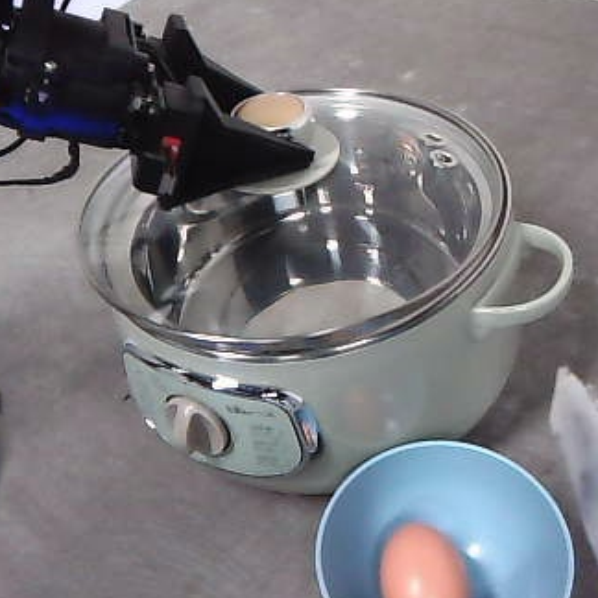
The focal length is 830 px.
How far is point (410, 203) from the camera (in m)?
0.54
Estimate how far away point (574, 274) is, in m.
0.58
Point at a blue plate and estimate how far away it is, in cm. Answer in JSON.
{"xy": [497, 484], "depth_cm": 42.6}
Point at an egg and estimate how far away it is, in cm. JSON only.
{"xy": [427, 582], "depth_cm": 39.8}
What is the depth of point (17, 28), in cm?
38.0
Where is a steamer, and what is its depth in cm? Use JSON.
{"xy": [423, 382], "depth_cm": 42.1}
